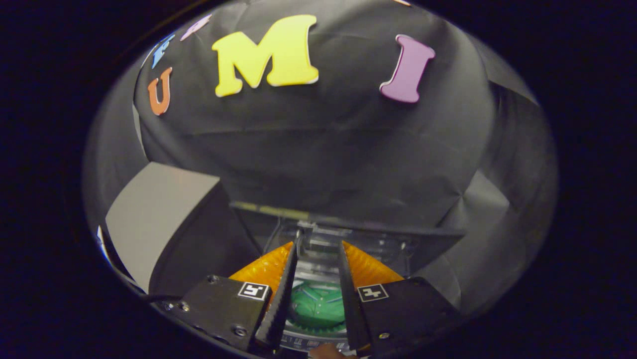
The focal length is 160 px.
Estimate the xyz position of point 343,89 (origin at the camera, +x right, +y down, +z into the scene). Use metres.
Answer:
(0.059, -0.314, 0.395)

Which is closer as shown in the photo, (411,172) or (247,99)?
(247,99)

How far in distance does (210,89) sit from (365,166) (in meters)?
0.71

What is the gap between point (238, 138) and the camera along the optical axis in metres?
0.56

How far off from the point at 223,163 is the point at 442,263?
1.15 metres

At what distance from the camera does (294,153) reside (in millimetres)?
600

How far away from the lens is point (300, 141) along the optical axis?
55.9cm

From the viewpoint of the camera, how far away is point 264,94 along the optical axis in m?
0.41

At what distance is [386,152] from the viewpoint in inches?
21.73

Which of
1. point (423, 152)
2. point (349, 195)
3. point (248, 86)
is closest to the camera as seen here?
point (248, 86)

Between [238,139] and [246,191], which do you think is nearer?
[238,139]

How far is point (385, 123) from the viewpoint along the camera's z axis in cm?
47.3

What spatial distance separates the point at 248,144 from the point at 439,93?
738 mm

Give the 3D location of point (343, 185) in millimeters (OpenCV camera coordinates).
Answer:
(88, 16, 703)

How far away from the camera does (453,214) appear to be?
1.573 ft

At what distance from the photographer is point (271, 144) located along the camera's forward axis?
57.3 cm

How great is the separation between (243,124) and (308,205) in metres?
0.57
